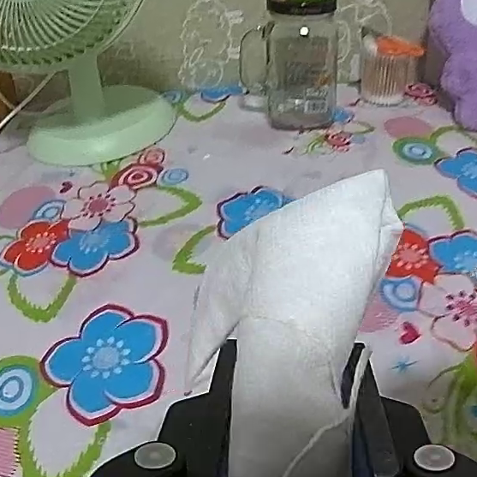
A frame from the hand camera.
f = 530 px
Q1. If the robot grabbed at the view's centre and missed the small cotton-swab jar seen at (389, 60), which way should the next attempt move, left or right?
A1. Right.

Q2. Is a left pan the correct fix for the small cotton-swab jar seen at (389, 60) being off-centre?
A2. No.

